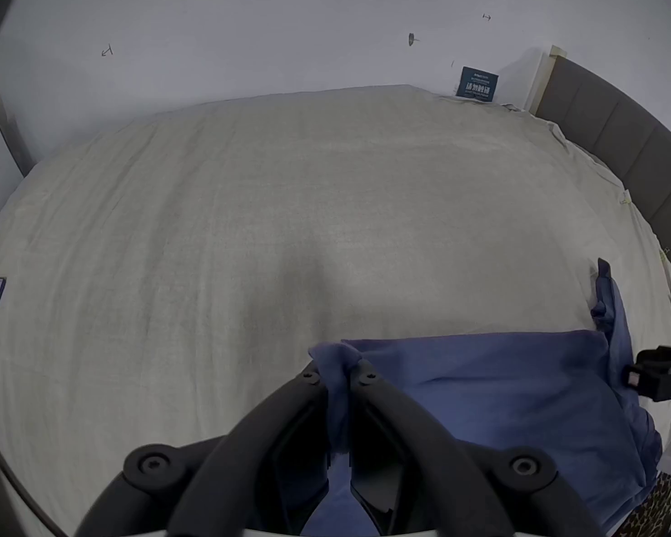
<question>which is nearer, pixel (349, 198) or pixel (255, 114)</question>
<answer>pixel (349, 198)</answer>
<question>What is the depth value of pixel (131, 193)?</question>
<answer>342 mm</answer>
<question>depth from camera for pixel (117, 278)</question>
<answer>252 mm</answer>
